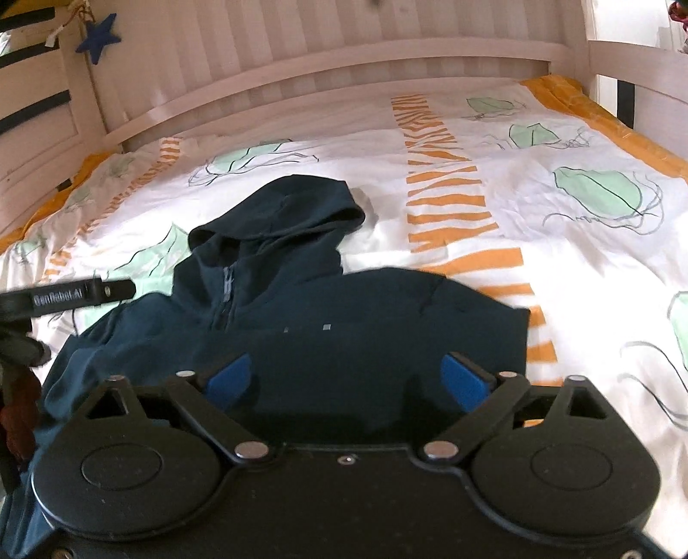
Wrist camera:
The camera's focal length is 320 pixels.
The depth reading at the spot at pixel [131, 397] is 6.8 cm.
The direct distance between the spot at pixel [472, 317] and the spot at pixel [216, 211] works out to 43.4 cm.
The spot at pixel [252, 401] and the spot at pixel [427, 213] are 27.0 cm apart.
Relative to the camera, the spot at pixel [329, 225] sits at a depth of 33.5 cm.
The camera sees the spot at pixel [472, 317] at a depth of 20.2 cm.
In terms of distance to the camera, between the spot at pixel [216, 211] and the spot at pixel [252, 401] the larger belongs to the spot at pixel [216, 211].
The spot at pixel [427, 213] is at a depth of 35.2 cm.
